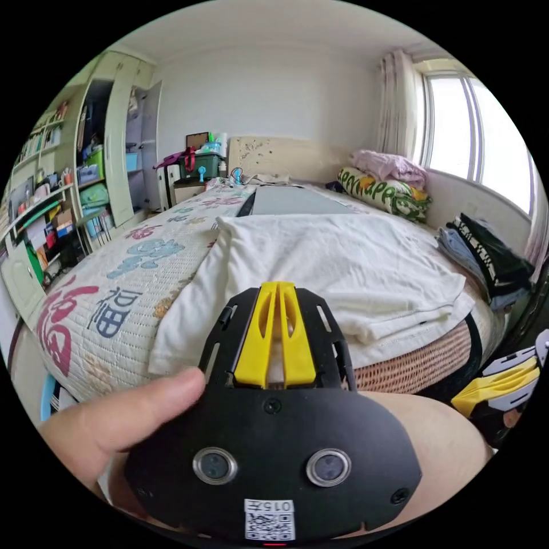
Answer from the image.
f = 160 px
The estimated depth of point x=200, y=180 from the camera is 226 centimetres.
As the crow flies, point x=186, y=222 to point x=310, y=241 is 58 centimetres.
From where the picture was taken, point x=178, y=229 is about 57 centimetres away.
